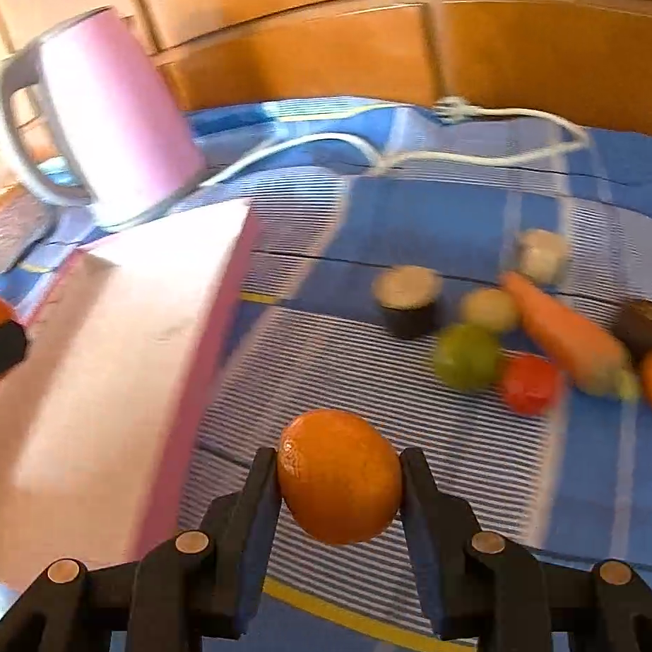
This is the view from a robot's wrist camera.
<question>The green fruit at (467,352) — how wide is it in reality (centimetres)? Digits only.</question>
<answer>3.2</answer>
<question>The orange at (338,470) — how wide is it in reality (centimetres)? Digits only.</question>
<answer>3.1</answer>
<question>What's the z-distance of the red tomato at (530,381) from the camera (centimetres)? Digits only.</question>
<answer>18.1</answer>
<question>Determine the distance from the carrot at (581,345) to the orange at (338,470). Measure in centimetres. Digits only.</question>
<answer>14.2</answer>
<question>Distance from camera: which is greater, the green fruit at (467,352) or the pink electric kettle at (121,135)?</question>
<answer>pink electric kettle</answer>
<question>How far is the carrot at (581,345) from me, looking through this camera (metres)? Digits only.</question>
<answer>0.182</answer>
